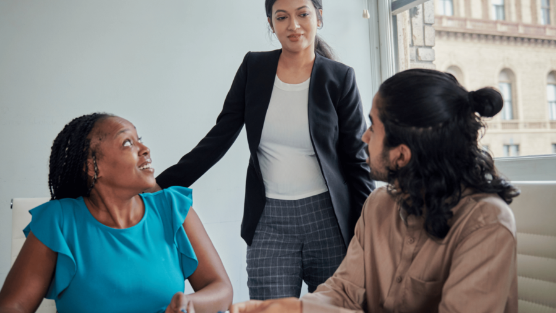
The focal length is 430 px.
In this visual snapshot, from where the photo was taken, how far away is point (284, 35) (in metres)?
1.52

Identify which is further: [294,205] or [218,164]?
[218,164]

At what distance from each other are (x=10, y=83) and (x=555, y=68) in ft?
9.12

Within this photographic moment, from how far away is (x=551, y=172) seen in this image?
6.92 feet

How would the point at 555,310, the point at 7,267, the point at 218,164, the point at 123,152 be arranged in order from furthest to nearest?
the point at 218,164 → the point at 7,267 → the point at 123,152 → the point at 555,310

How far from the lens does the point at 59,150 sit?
1221 mm

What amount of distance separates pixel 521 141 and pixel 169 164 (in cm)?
200

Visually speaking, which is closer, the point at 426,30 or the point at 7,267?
the point at 7,267

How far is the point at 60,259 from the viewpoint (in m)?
1.06

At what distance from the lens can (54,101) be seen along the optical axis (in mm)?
2308

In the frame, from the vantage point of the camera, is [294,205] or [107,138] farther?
[294,205]

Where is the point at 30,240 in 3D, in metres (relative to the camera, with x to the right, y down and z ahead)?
(-0.61, 0.21, 1.06)

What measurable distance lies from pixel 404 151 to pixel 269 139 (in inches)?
27.0

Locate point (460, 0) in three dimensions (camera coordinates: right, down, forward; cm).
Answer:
(118, -101, 276)

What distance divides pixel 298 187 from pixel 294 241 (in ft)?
0.62

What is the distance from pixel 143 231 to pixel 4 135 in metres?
1.47

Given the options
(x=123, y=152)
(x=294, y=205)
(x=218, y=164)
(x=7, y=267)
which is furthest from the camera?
(x=218, y=164)

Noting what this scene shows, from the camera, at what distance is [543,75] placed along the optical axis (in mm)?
2200

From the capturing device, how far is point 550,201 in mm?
1030

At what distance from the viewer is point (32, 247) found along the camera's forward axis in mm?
1047

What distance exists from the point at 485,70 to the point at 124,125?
2.27 meters

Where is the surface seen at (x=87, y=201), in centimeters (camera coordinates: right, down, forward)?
(-55, 13, 123)

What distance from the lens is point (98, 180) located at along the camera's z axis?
122 centimetres
